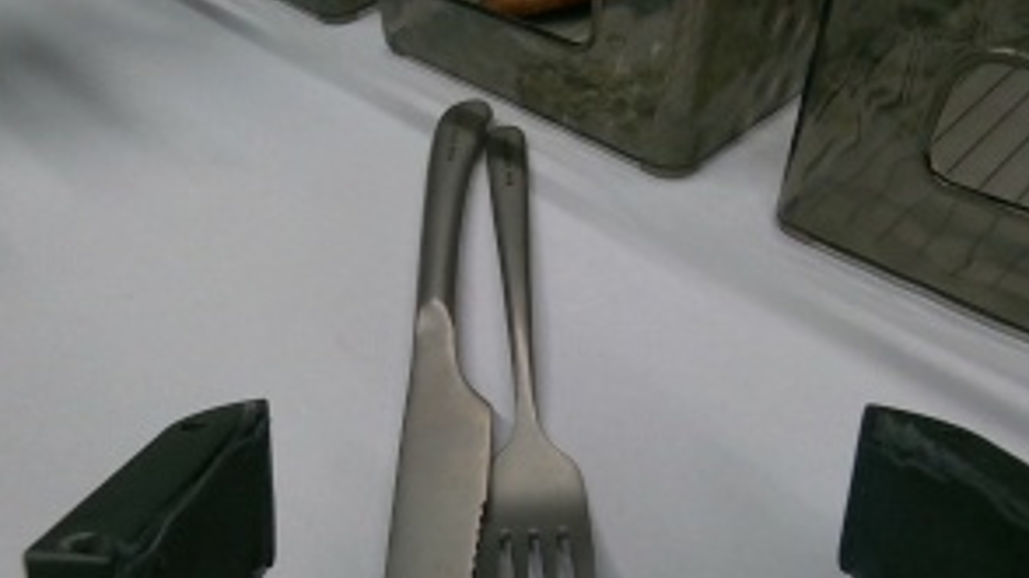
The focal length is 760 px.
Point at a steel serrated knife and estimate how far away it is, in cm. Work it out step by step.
Pixel: (449, 415)
Endpoints: (401, 451), (488, 460)
Size in the image = sqrt((488 - 401)**2 + (460 - 451)**2) = 87 px
True size ~ 1.9 cm
Distance from the camera = focal length * true size / size in the image = 760 * 1.9 / 87 = 16.6 cm
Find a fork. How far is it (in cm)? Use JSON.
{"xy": [537, 516], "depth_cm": 15.5}
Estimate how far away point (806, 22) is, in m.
0.236
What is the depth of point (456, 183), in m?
0.234
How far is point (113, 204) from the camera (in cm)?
25.1
